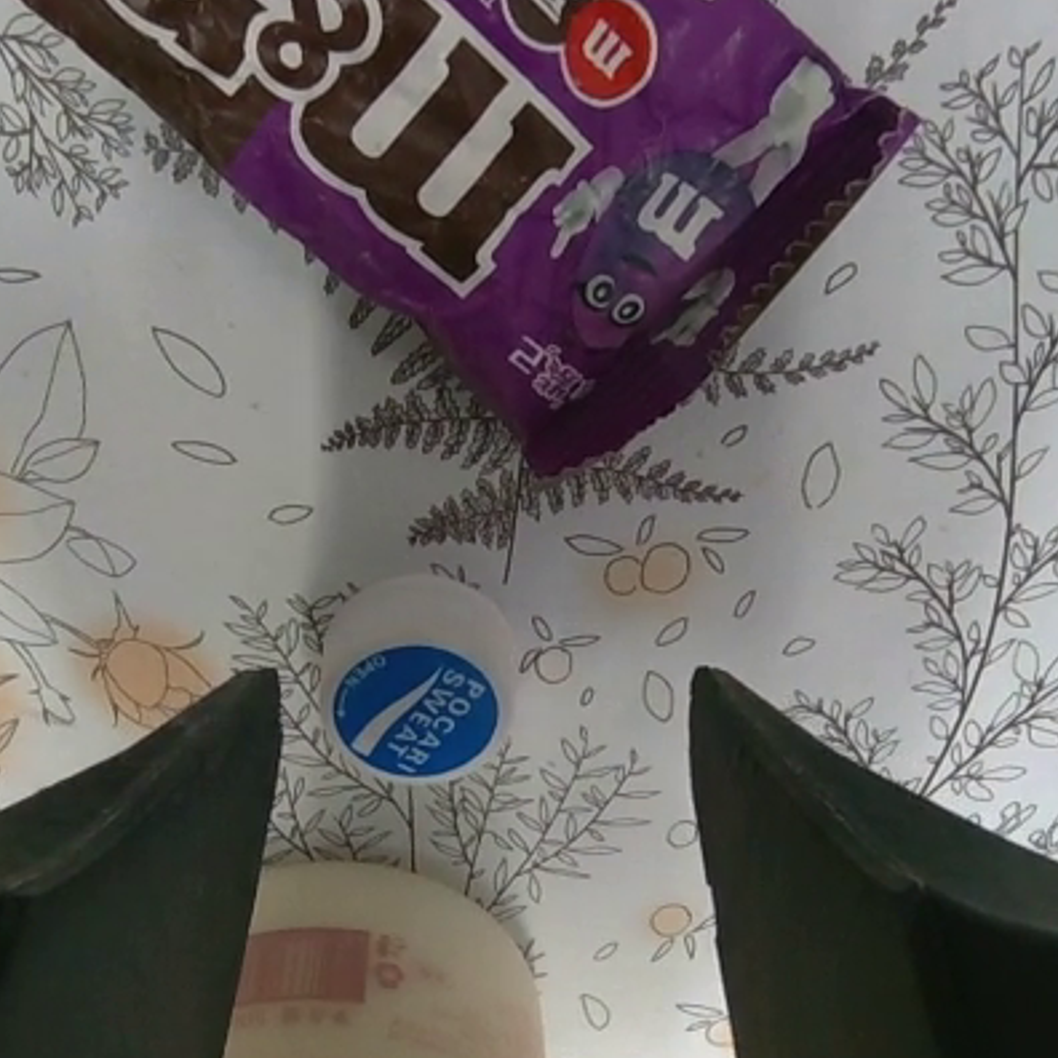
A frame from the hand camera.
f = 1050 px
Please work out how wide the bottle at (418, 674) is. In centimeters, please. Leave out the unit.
2.9

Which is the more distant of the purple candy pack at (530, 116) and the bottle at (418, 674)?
bottle

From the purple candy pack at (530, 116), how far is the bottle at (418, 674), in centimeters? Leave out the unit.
7.7

